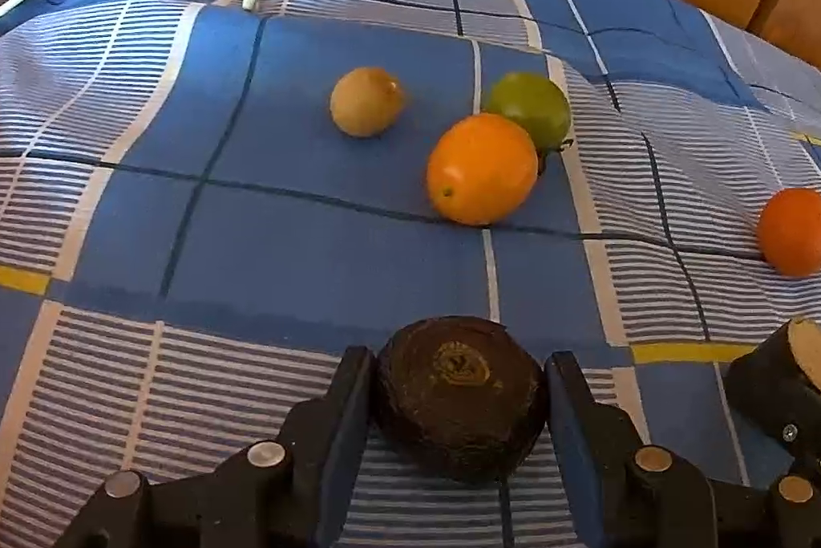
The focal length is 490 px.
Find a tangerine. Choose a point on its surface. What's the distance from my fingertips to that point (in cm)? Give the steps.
Where the fingertips would meet: pixel (455, 361), depth ≈ 13.1 cm
Tangerine: pixel (482, 168), depth ≈ 14.8 cm
Forward = object depth - fingertip depth = 14.8 - 13.1 = 1.7 cm
Right of the fingertips ≈ 0.8 cm
Down from the fingertips ≈ -5.4 cm
Total distance = sqrt(forward^2 + right^2 + down^2) = sqrt(1.7^2 + 0.8^2 + (-5.4)^2) = 5.7 cm
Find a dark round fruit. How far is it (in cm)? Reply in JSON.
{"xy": [459, 396], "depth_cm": 10.3}
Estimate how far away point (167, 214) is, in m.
0.14
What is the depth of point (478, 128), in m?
0.15
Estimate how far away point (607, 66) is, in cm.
25.0
